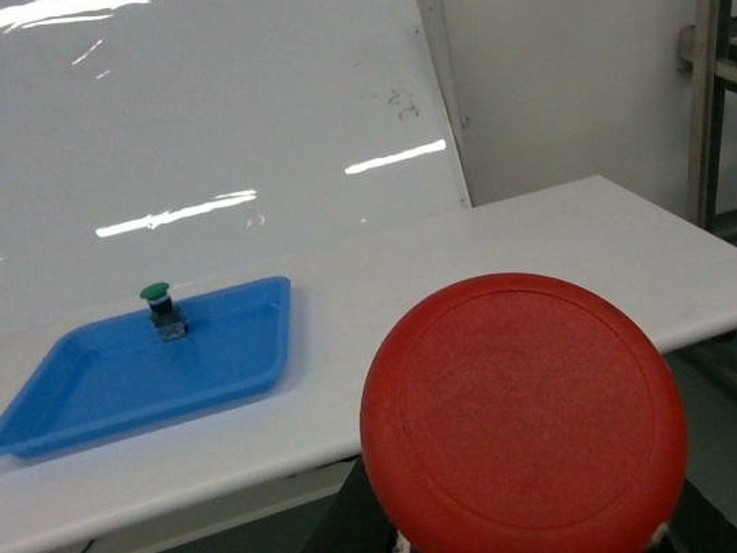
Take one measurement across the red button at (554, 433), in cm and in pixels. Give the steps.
Physical size: about 3.9 cm
Endpoints: (361, 433), (685, 433)
Apparent size = 685 - 361 = 324 px
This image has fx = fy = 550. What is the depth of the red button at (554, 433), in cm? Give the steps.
Depth = focal length * physical size / apparent size = 550 * 3.9 / 324 = 6.6 cm
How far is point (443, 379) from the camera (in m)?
0.067
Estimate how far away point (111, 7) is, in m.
0.875
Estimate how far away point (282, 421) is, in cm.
56.8
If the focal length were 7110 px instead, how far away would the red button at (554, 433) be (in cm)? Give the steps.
Depth = focal length * physical size / apparent size = 7110 * 3.9 / 324 = 85.6 cm
